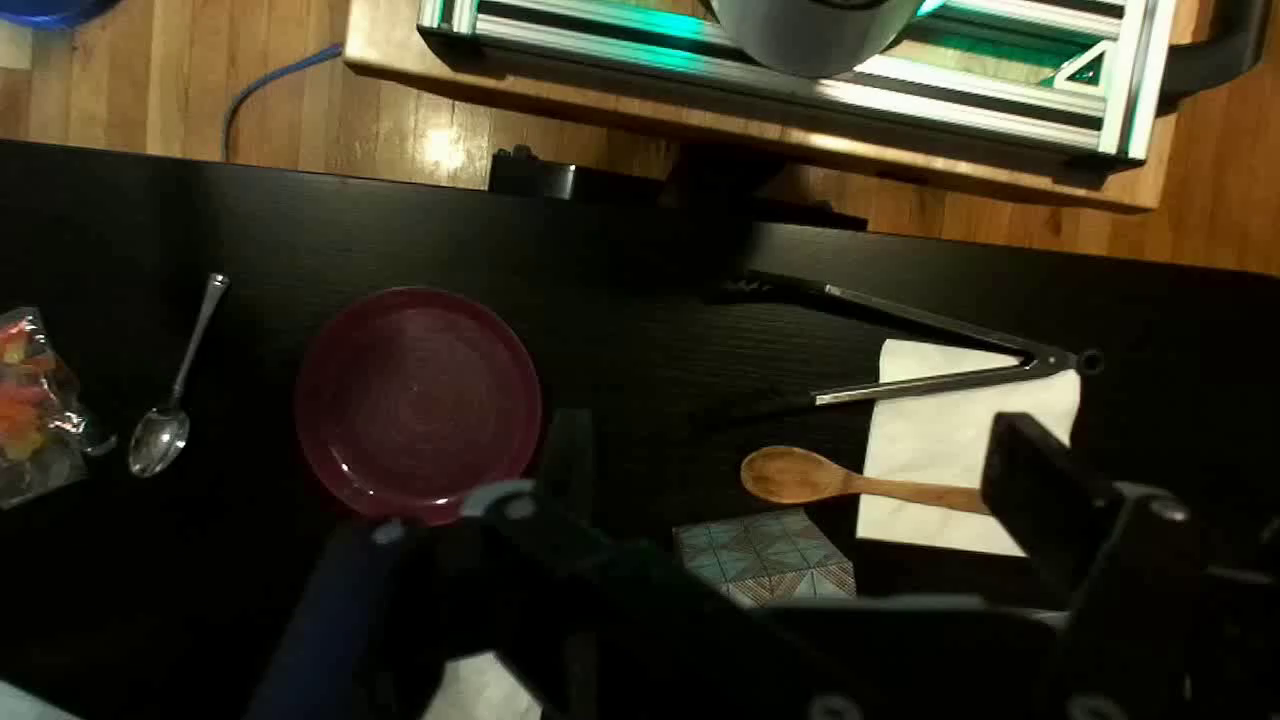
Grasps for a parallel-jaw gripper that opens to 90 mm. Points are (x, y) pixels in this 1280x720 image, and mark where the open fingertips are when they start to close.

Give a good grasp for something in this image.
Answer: [[377, 282], [397, 331]]

